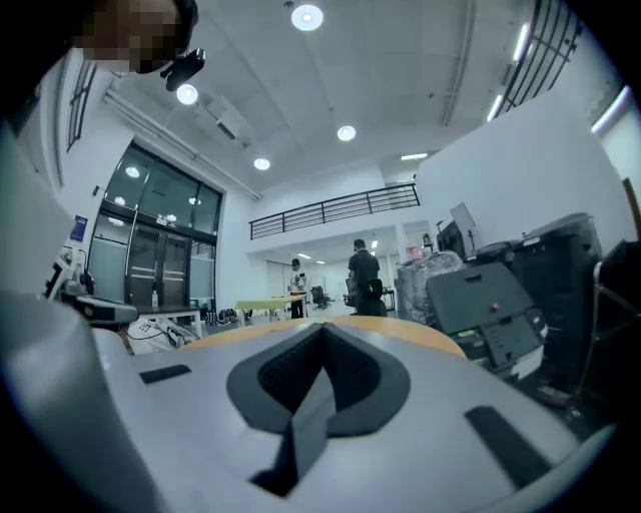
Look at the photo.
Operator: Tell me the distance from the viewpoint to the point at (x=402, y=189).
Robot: 447 centimetres
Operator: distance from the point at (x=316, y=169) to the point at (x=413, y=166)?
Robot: 409 centimetres
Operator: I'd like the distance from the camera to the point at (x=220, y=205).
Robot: 476 centimetres
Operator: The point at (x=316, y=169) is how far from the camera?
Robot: 516 centimetres
